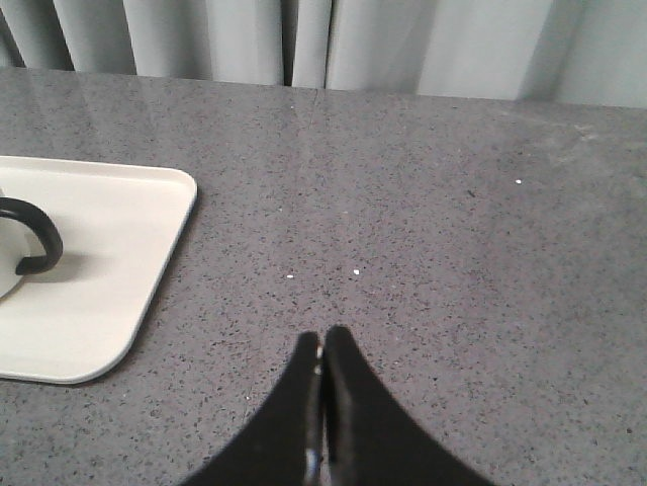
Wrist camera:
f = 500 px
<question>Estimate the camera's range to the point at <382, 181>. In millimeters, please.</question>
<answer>Maybe 483 millimeters.</answer>
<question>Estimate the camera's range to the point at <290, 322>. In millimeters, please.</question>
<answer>Maybe 359 millimeters.</answer>
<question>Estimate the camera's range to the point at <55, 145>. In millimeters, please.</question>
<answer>Maybe 514 millimeters.</answer>
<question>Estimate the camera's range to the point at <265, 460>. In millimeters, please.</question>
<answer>Maybe 66 millimeters.</answer>
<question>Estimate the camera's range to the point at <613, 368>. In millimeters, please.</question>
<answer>Maybe 338 millimeters.</answer>
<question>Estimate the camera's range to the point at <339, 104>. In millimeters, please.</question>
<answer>Maybe 589 millimeters.</answer>
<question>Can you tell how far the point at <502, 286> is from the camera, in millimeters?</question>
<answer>I'd say 389 millimeters.</answer>
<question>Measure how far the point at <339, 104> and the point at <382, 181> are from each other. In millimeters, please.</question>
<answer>They're about 152 millimeters apart.</answer>
